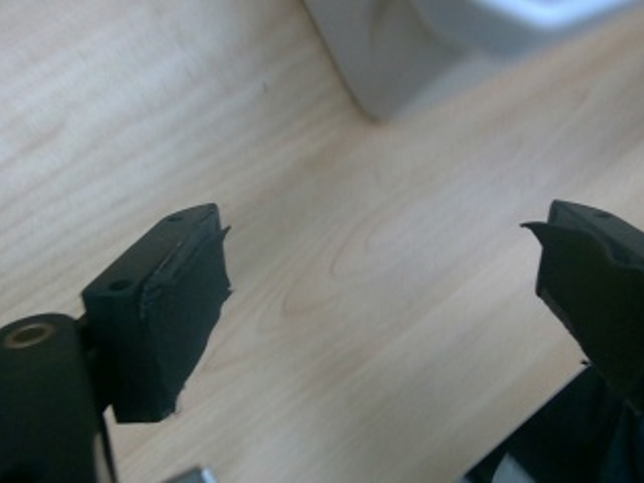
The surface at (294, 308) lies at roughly 220 mm from the camera.
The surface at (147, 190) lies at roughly 209 mm from the camera.
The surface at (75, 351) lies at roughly 68 mm from the camera.
